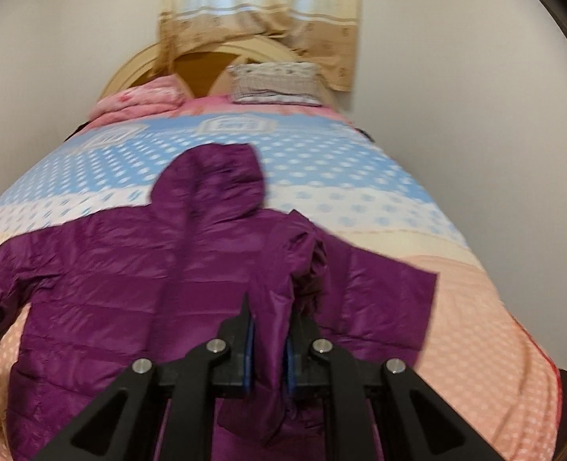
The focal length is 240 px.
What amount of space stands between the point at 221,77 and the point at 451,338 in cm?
179.9

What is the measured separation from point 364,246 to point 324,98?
147.0cm

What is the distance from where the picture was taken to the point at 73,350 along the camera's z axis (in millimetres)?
165

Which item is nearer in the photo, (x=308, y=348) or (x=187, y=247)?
(x=308, y=348)

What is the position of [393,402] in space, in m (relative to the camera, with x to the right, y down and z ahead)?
(0.032, 0.047, 0.050)

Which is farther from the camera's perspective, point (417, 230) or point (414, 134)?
point (414, 134)

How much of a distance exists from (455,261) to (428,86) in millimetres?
1564

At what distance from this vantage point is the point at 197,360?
6.3 centimetres

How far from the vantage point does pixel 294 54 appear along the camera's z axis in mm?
1359

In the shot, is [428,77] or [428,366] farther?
[428,77]

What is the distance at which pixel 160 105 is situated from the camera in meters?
1.109

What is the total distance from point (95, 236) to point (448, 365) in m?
0.544

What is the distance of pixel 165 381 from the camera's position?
5.6 cm

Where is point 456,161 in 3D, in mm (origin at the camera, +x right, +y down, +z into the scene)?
(1072, -429, 1170)

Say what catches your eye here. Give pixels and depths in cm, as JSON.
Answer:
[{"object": "purple quilted hooded puffer jacket", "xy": [115, 269], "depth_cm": 27.1}]

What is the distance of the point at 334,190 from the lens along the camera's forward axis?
512 mm

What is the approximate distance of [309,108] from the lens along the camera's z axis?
1.278m

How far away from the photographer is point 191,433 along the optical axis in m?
0.037
